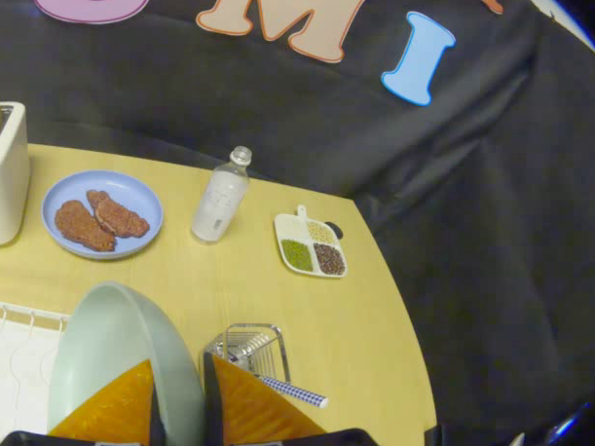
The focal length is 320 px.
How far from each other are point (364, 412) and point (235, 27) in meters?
0.880

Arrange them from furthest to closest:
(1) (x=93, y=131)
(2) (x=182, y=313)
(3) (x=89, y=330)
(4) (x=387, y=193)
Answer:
(4) (x=387, y=193)
(1) (x=93, y=131)
(2) (x=182, y=313)
(3) (x=89, y=330)

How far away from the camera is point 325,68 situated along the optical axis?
0.689 m

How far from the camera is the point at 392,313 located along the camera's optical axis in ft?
2.184

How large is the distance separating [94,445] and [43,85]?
2.693ft

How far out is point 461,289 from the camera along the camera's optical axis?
38.20 inches

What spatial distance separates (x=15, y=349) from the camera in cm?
24.4

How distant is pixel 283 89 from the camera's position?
2.329ft

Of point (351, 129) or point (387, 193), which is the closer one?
point (351, 129)

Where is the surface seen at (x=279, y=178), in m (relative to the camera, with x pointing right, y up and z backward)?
(-0.046, 0.145, -0.911)

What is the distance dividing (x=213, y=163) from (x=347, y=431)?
83.5 cm

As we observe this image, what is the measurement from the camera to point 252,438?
0.241ft

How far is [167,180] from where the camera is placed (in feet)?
2.035

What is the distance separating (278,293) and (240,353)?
16.4cm

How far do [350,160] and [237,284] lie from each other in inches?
22.30

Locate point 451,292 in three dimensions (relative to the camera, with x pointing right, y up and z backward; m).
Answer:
(0.557, -0.255, -0.997)

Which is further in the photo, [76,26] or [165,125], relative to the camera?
[165,125]

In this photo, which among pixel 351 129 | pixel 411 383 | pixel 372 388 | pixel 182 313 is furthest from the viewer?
pixel 351 129

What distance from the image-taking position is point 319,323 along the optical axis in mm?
541

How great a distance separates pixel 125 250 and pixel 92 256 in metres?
0.052

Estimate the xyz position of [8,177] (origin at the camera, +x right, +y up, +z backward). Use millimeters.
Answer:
(-369, 78, -287)

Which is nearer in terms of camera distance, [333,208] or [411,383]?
[411,383]

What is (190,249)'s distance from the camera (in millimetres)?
518
